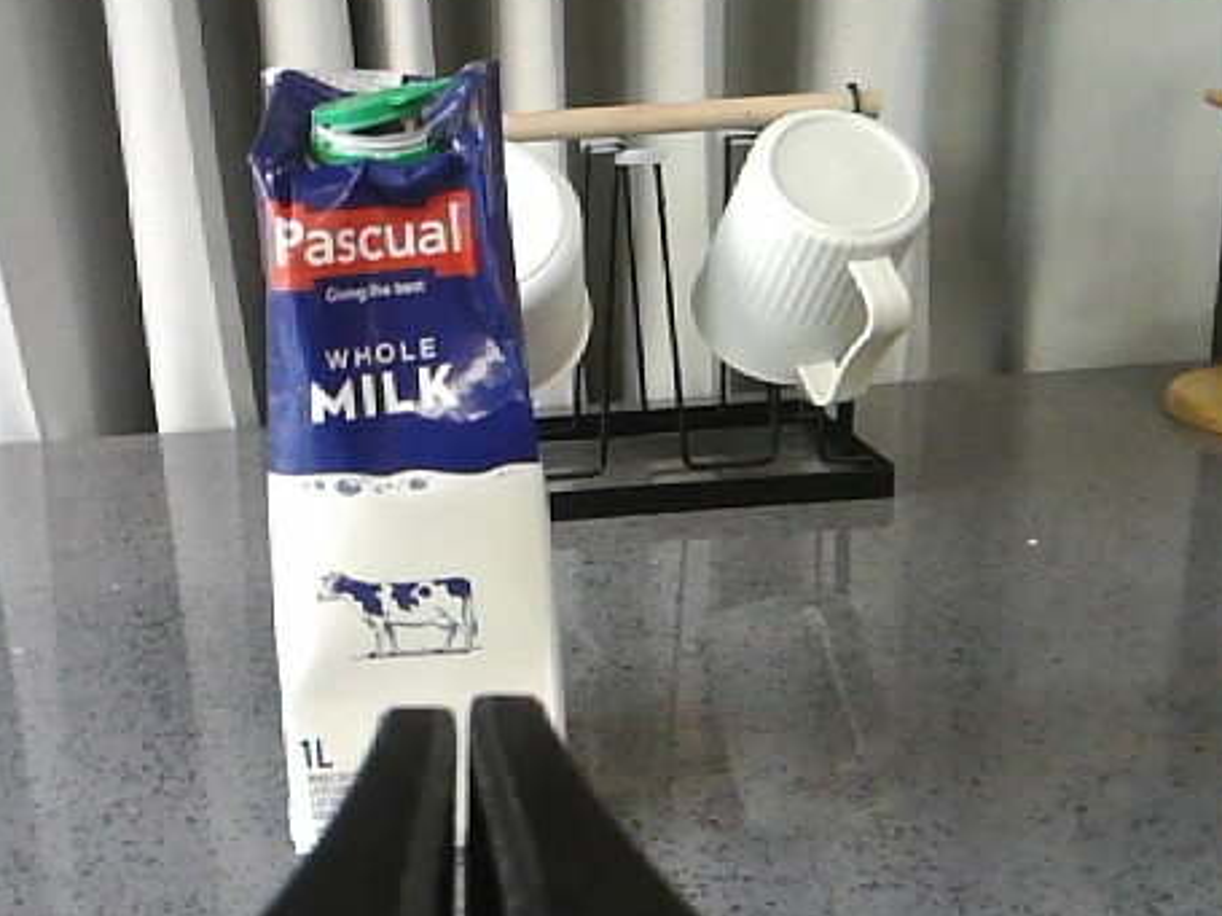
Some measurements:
<question>need width of the cup at (799, 302)
Use mm. Roughly is fine.</question>
<answer>83 mm.</answer>
<question>Estimate how far from the lens the cup at (799, 302) is. Use mm. Roughly is fine.</question>
<answer>553 mm.</answer>
<question>Give me the longest visible dimension of the cup at (799, 302). Use mm. Roughly is fine.</question>
<answer>117 mm.</answer>
